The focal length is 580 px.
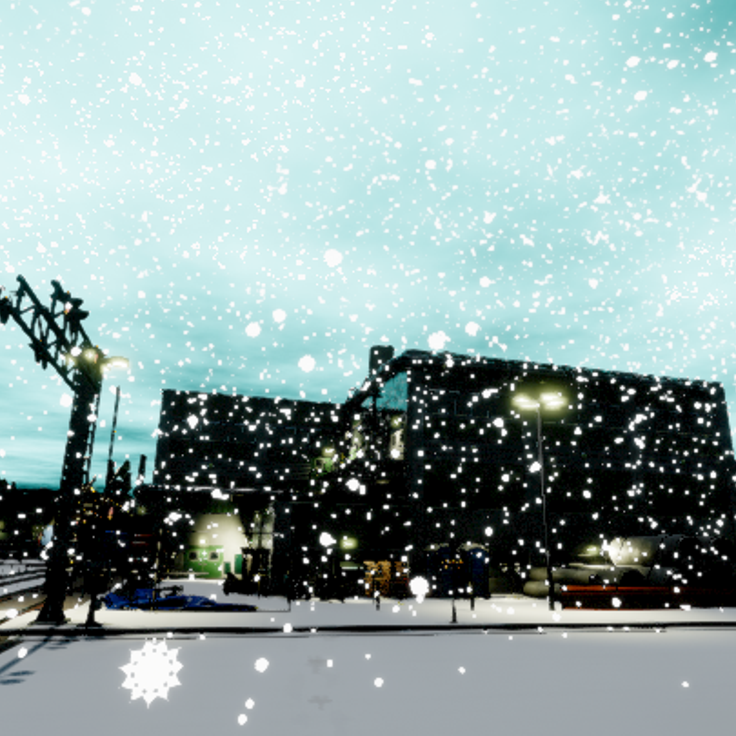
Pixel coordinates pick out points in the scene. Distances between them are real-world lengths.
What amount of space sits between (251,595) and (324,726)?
24.1m

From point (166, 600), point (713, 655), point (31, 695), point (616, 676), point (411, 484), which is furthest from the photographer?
point (411, 484)

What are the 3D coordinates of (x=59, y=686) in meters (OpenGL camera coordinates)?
(-6.20, -6.43, -11.34)

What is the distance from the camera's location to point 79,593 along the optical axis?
93.0 feet

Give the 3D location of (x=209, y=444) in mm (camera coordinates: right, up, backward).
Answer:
(-13299, -6654, -48357)

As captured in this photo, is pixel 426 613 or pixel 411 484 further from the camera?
pixel 411 484

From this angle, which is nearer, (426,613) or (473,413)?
(426,613)

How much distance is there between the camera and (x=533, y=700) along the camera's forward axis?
11.2m

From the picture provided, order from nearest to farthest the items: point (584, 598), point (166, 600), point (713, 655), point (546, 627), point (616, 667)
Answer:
point (616, 667) < point (713, 655) < point (546, 627) < point (166, 600) < point (584, 598)

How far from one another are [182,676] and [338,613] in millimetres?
11172

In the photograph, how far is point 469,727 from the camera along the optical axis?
9.38 metres

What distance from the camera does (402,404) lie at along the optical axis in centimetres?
3874

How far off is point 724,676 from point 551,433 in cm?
2564

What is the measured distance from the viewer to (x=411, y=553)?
34.0 meters

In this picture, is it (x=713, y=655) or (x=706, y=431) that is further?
(x=706, y=431)

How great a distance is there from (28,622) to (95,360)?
872 centimetres

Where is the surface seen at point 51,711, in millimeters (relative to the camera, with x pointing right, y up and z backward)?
(-5403, -5912, -9635)

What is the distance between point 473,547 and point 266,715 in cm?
2513

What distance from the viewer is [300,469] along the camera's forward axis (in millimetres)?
49814

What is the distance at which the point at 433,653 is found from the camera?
52.6 feet

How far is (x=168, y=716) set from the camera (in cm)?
951

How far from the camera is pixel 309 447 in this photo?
50.6m

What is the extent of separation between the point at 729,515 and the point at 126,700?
4309cm
